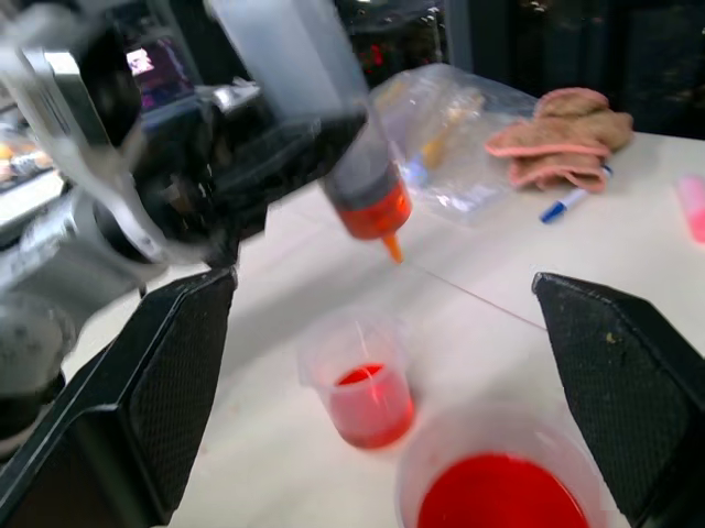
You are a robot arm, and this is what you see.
Quick one: the little red liquid at (372, 209) nearer the lens than the pink cloth at (563, 128)? Answer yes or no.
yes
Quick one: the point at (343, 457) nearer the lens than the blue-tipped pen at (567, 205)? Answer yes or no.
yes
Quick one: the point at (662, 84) nearer the lens than the point at (354, 365)? Answer yes or no.
no
